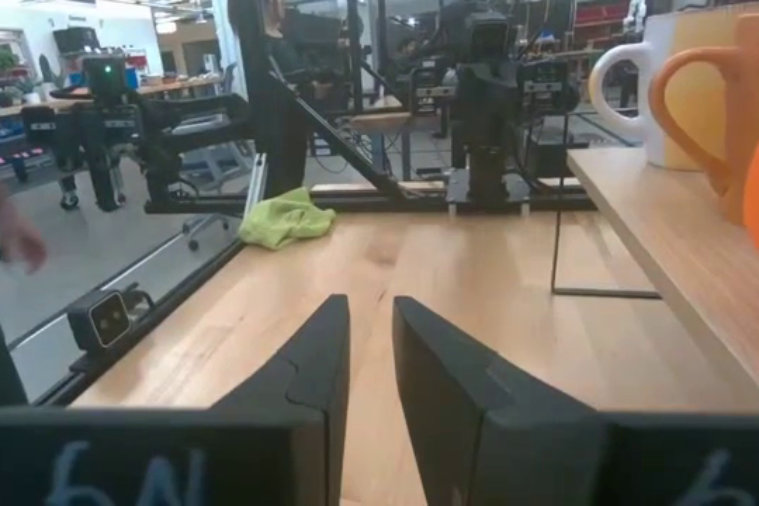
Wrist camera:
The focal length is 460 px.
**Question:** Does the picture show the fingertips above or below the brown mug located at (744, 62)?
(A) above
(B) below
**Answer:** B

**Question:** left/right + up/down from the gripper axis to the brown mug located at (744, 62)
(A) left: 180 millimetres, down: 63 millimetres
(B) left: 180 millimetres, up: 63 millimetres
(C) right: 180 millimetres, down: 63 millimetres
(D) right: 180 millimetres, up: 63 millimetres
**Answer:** D

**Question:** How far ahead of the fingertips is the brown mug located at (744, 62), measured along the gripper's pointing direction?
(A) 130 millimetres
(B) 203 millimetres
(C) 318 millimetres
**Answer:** A

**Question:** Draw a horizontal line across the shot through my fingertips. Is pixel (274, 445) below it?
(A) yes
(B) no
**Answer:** A

